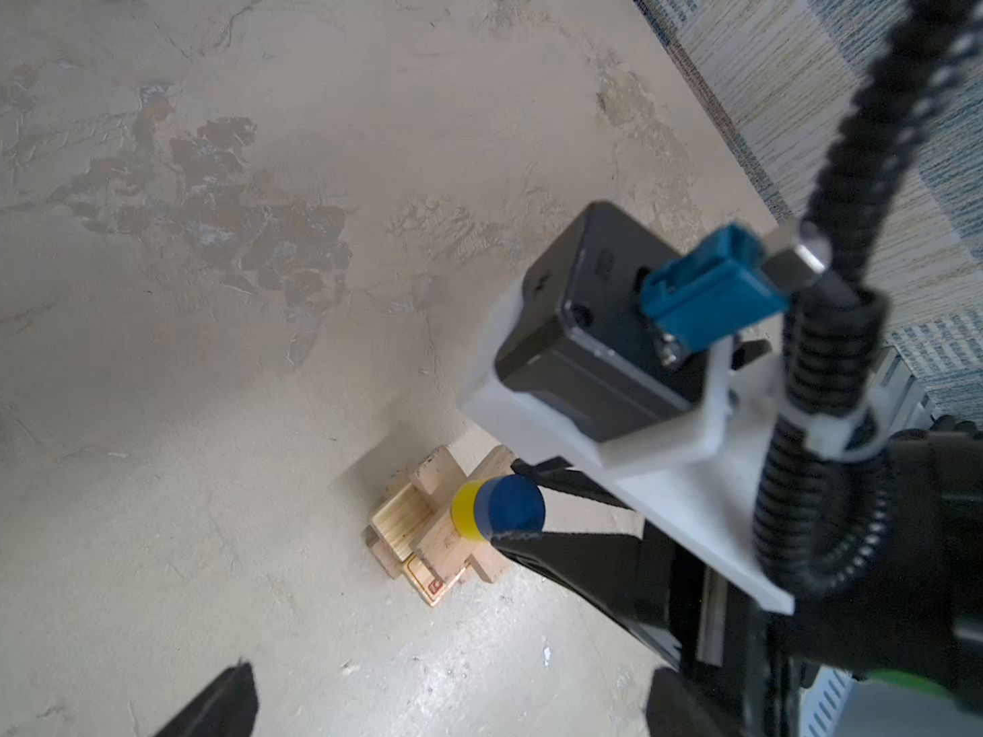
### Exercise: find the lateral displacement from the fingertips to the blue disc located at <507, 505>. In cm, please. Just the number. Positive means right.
2.7

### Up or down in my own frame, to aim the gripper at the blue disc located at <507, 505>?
down

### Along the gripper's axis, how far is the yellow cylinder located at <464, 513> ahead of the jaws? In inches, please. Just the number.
4.5

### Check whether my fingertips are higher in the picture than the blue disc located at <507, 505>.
no

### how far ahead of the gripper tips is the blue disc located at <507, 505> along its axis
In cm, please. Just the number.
9.8

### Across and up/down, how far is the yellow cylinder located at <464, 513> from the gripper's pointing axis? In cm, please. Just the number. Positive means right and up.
0.9, -6.5

